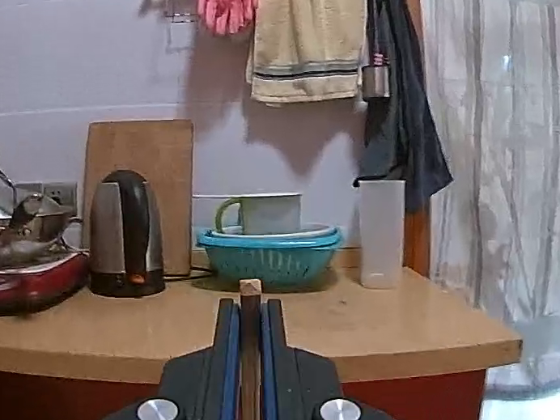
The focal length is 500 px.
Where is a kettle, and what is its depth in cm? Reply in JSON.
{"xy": [122, 215], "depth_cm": 88.2}
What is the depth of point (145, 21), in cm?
115.6
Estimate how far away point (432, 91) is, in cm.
139.1
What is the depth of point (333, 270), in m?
1.11
